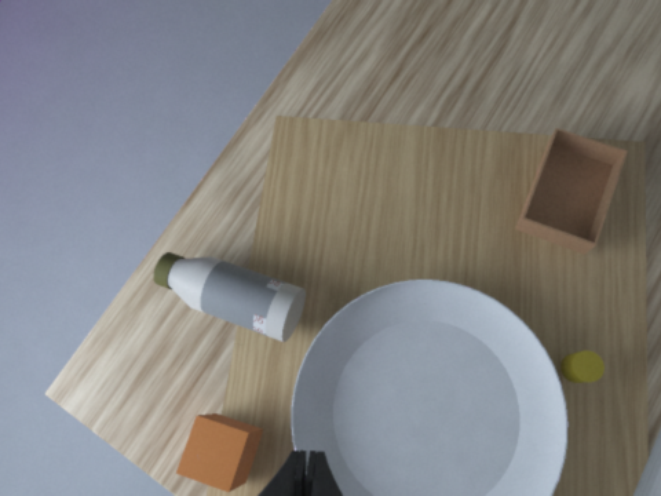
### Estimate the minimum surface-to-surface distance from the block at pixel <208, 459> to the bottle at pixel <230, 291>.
3 inches

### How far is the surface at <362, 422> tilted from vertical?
90 degrees

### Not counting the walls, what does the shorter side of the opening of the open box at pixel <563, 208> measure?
2 inches

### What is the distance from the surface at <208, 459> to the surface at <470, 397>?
8 inches

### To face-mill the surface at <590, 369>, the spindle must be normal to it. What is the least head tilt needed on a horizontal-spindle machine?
90 degrees

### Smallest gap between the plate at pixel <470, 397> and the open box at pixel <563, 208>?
3 inches

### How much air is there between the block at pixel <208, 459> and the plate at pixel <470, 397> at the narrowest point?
1 inch

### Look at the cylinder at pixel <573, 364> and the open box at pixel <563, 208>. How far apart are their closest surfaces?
3 inches

